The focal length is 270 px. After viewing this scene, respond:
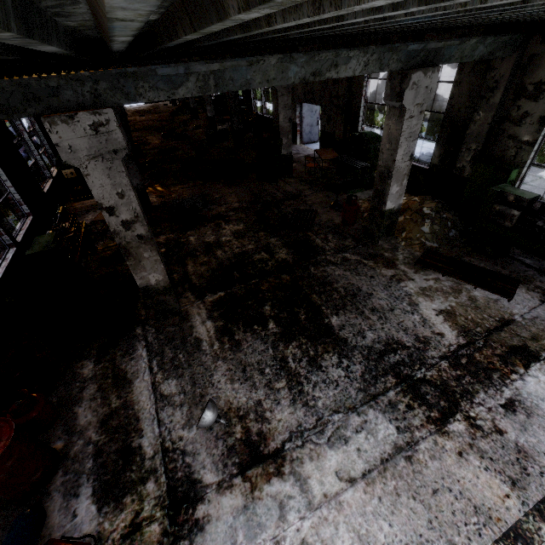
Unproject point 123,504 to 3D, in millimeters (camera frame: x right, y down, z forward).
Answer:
(-1903, 2972, 3490)

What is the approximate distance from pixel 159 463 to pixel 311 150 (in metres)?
15.2

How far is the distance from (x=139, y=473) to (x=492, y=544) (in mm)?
4327

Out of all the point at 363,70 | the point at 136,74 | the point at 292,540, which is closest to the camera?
the point at 292,540

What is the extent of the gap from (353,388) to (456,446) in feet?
4.83

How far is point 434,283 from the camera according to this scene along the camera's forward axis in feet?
20.5

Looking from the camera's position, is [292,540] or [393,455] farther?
[393,455]

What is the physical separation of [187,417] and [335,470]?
2.29 m

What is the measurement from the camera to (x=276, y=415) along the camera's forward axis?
421 cm

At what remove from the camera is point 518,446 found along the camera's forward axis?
145 inches

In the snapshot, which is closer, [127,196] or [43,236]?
[127,196]

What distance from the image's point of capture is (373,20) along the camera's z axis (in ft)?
7.61

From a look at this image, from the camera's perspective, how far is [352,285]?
638 centimetres

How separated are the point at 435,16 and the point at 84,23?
119 inches

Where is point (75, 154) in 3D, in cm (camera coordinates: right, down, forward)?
(-268, -160, 370)

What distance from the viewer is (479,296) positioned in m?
5.84

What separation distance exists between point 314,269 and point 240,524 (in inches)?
198

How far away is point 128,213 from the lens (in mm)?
4395

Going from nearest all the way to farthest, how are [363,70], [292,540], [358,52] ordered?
[292,540] < [358,52] < [363,70]

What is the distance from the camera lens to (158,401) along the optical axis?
4520 mm

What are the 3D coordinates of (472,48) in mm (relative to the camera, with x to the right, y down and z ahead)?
(4016, -4513, 5480)

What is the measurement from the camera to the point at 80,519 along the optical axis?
3.40 meters

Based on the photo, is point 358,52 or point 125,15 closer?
point 125,15
